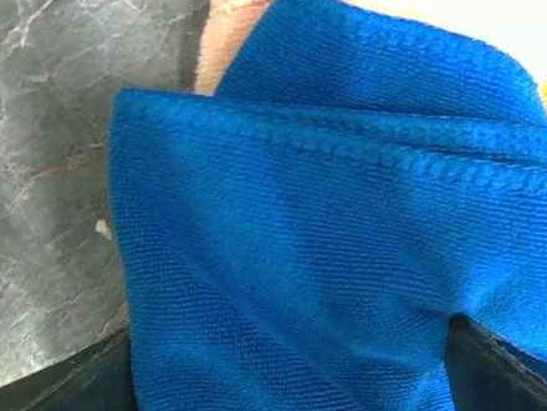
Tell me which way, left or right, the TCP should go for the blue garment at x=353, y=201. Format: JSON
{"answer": "right"}
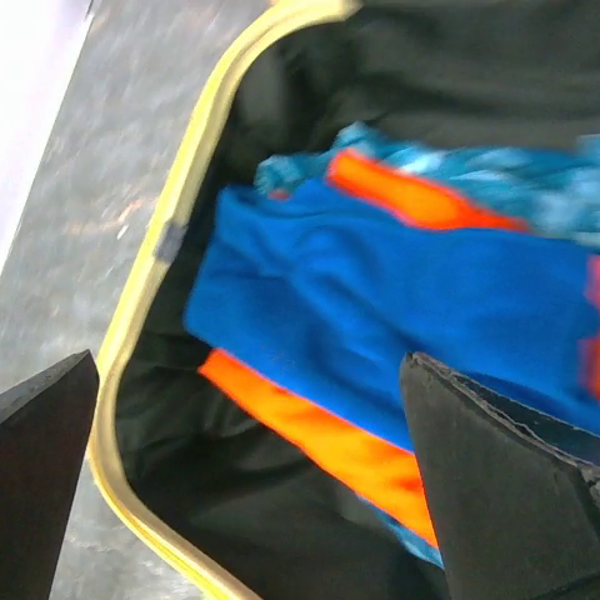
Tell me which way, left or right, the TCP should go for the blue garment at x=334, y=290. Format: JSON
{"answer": "right"}
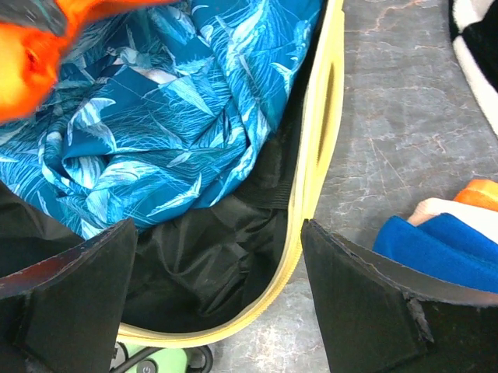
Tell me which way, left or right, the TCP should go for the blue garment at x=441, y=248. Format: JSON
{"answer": "right"}
